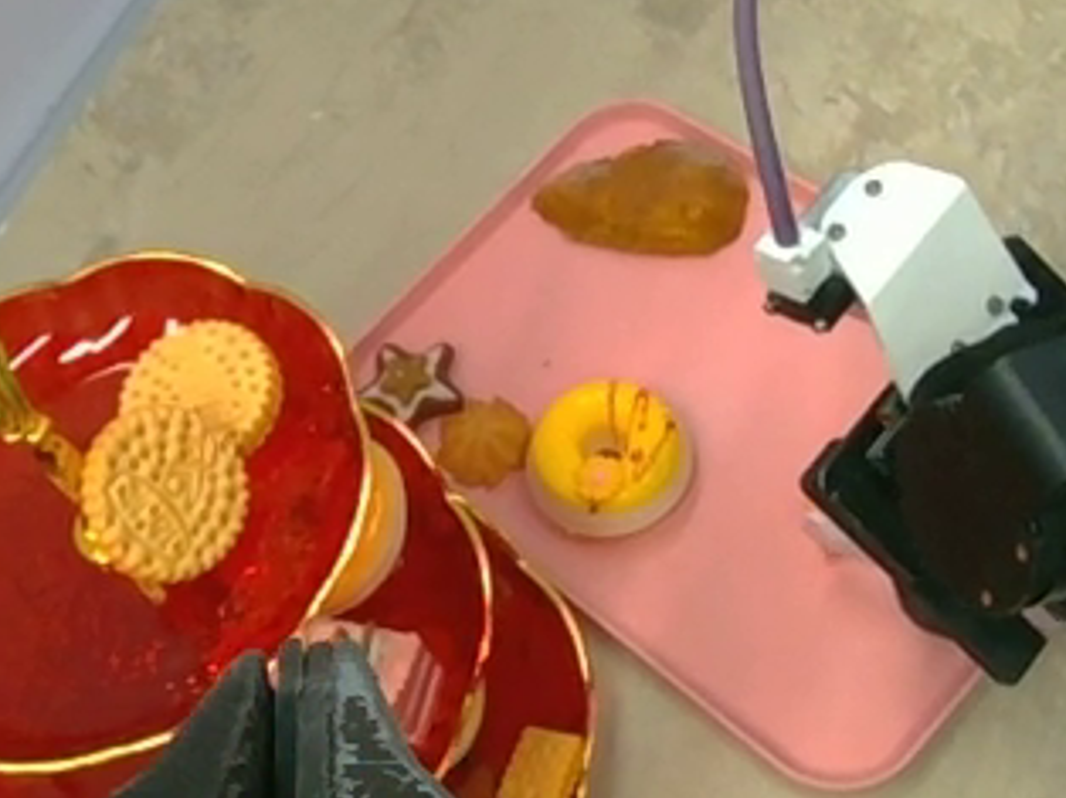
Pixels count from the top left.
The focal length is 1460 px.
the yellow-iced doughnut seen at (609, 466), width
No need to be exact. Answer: About 3 inches, judging by the image.
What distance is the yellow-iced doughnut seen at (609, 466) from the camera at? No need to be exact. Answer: About 24 inches from the camera.
